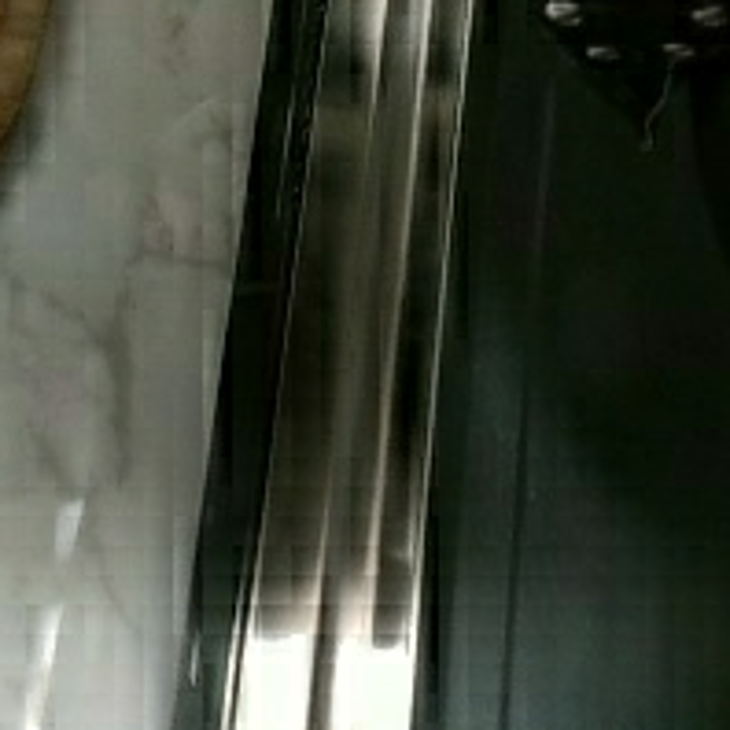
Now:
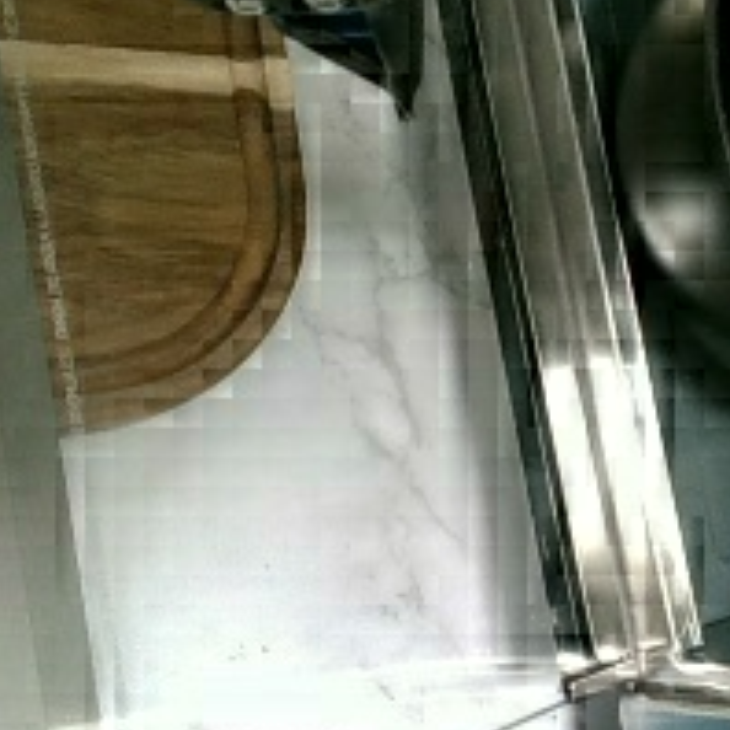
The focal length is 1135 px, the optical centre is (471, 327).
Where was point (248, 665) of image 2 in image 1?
out of view
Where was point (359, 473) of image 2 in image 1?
[7, 491]
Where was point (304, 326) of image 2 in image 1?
out of view
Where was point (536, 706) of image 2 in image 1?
out of view
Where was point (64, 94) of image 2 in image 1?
out of view
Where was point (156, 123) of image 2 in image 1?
out of view
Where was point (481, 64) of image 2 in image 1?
out of view
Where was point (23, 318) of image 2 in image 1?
out of view
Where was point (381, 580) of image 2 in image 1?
out of view
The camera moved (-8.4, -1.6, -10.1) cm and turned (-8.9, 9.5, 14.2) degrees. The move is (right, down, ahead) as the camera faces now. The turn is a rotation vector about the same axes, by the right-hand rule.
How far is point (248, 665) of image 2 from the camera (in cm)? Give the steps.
Same point in image 1: out of view, so can't triangulate
Depth ≈ 27.6 cm
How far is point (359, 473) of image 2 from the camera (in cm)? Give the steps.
Same point in image 1: (7, 491)
Lens distortion: small
With the camera's turn undone = (7, 491) rotated by (8.9, -9.5, -14.2) degrees = (-180, 461)
Shift in x = -180 - 359 = -539 px
Pixels from centre = -180 - 471 = -651 px
Depth = (focal length * move right - pixels from centre * move ahead) / shift = (1135 * (-8.4) - (-651) * (-10.1)) / (-539) = (-9534 - 6575.1) / (-539) = -16109.1 / (-539) = 29.9 cm
